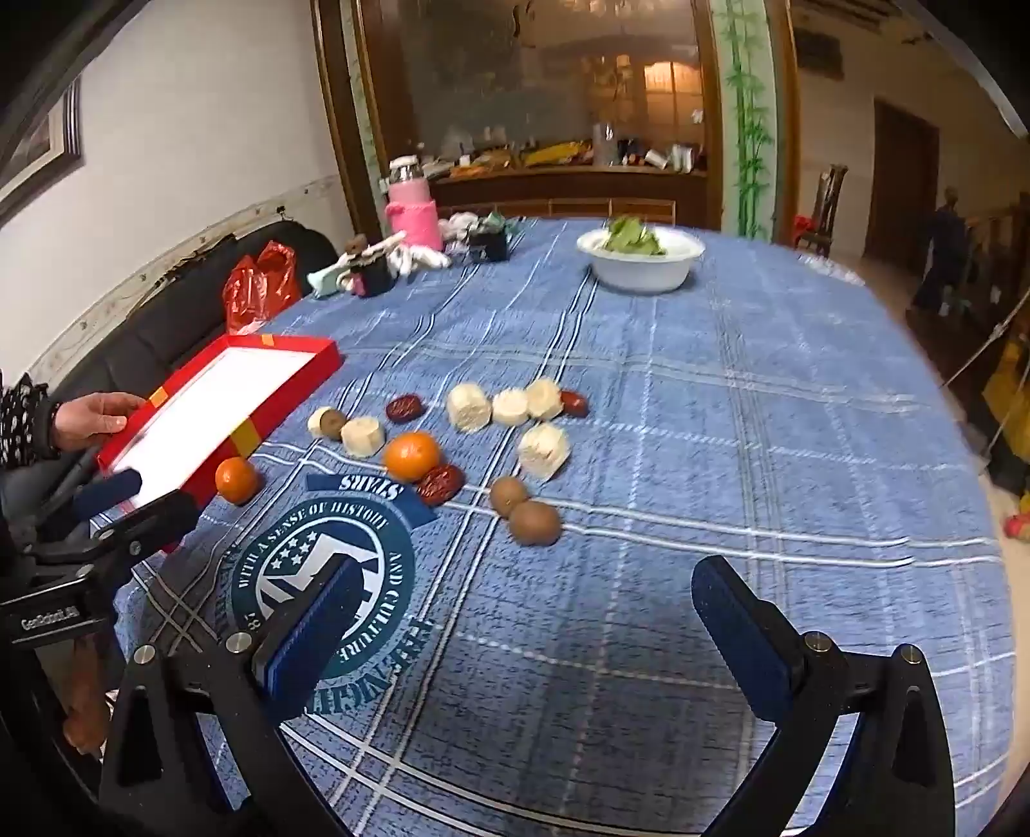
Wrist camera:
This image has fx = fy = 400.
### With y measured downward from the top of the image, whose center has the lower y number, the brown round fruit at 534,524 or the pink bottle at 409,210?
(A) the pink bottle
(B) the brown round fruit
A

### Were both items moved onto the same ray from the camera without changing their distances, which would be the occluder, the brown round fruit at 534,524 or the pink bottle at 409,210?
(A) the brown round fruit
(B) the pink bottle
A

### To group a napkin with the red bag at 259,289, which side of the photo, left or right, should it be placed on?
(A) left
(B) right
A

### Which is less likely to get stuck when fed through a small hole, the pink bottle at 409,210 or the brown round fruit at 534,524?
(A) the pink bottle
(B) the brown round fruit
B

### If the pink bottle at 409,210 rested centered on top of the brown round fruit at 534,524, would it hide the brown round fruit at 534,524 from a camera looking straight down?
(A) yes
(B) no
A

